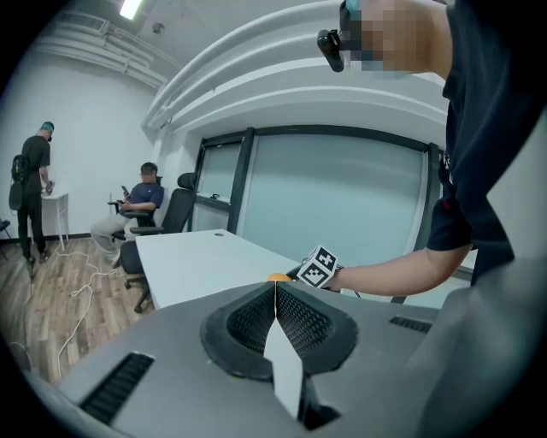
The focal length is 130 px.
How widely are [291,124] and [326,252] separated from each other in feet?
3.944

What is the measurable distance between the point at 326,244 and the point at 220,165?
1.538 m

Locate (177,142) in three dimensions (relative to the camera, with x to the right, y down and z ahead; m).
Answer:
(-1.457, -1.143, 1.495)

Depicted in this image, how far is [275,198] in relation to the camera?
122.0 cm

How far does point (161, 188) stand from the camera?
4.406 feet

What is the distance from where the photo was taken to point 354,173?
90.0cm

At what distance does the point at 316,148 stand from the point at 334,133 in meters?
0.205

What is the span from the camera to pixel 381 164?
0.796m

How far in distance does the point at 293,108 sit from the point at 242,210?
42.48 inches

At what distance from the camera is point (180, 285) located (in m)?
0.325

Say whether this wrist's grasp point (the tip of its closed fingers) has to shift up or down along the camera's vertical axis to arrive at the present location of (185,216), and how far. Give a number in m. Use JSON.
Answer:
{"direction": "up", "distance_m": 0.067}

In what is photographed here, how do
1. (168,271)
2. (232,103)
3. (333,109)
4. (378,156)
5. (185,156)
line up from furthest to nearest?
(185,156) > (232,103) > (378,156) > (333,109) > (168,271)

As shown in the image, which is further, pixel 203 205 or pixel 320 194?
pixel 203 205

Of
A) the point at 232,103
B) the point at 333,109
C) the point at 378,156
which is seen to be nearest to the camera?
the point at 333,109

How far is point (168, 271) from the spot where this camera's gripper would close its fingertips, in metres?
0.473

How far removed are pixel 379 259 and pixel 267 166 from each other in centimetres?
131.5

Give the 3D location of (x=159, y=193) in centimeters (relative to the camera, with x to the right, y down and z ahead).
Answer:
(-144.8, -31.2, 129.0)

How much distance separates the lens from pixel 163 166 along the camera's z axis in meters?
1.702

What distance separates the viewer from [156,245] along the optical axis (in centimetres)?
48.6

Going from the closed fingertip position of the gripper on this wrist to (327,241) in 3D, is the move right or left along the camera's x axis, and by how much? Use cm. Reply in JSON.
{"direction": "right", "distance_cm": 43.3}

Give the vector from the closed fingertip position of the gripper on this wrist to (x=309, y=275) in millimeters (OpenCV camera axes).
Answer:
(77, 83, 181)

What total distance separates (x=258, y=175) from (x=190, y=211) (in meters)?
0.742

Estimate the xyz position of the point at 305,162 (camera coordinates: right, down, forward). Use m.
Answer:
(0.274, -0.493, 1.073)

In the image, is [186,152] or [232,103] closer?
[232,103]

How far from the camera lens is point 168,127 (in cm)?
153.2

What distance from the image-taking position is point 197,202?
5.812ft

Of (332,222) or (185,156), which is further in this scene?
(185,156)
